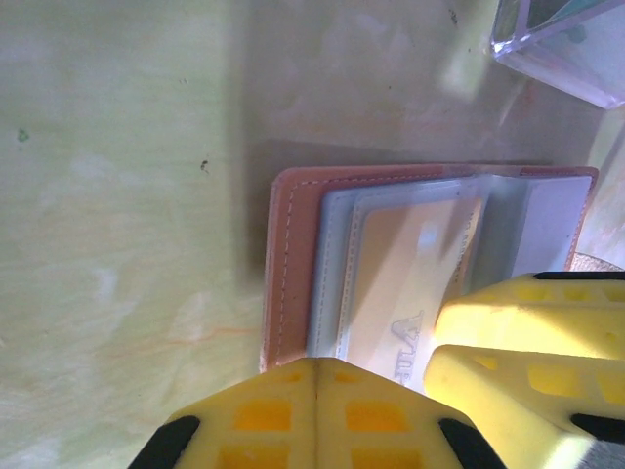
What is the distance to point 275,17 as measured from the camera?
7.4cm

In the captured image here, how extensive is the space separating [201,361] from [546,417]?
0.073m

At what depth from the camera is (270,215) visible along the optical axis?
0.080 metres

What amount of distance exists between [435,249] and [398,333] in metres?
0.028

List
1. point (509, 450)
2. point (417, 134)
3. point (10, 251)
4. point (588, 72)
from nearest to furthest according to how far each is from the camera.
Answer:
point (10, 251) → point (509, 450) → point (417, 134) → point (588, 72)

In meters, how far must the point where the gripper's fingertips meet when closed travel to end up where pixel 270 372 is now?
0.017

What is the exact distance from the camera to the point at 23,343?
66mm

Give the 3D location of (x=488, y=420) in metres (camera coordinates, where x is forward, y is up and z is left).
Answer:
(0.087, -0.043, -0.041)

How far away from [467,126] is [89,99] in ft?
0.338

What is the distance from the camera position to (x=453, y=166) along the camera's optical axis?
4.71 inches

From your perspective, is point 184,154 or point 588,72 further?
point 588,72

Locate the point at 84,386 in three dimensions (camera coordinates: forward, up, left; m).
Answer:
(0.074, -0.030, 0.044)

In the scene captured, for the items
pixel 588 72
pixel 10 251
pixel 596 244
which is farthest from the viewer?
pixel 596 244

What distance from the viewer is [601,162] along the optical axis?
191 mm

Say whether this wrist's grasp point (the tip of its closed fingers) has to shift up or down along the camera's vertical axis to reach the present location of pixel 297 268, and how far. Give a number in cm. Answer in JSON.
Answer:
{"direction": "up", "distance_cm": 2.2}

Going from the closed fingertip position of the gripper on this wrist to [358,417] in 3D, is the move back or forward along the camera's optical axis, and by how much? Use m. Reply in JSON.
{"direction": "back", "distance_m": 0.029}

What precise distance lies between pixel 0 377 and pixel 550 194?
0.164m

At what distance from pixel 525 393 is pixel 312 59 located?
85 millimetres

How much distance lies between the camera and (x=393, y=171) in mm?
100

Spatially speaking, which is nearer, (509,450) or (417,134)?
(509,450)

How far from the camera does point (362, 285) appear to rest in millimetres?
99

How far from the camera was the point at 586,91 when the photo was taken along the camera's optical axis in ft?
0.501

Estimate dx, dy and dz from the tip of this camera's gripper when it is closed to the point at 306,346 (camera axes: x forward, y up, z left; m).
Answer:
(0.000, 0.002, 0.003)

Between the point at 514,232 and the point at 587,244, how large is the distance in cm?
11.8

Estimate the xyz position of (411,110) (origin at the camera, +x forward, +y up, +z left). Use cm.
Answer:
(10.3, 3.3, -2.7)

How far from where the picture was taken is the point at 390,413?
6.7 cm

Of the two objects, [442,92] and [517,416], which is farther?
[442,92]
